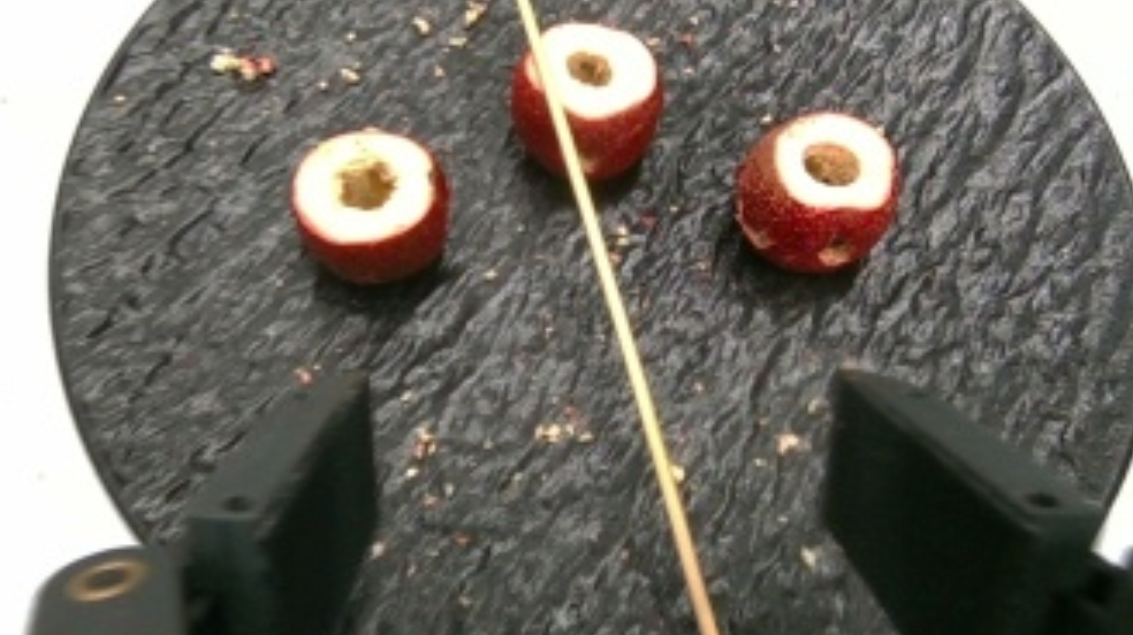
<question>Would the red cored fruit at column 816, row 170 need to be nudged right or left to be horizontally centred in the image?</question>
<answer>left</answer>
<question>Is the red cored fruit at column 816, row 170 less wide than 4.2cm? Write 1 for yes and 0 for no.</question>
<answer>1</answer>
